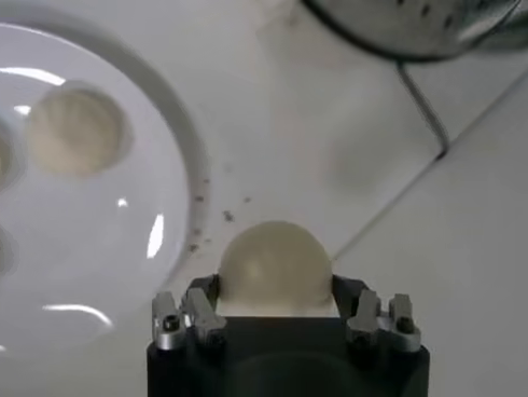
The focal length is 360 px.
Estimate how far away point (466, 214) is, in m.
0.532
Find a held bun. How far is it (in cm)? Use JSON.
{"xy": [274, 267], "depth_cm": 22.9}
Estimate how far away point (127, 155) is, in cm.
36.6
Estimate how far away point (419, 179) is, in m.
0.492
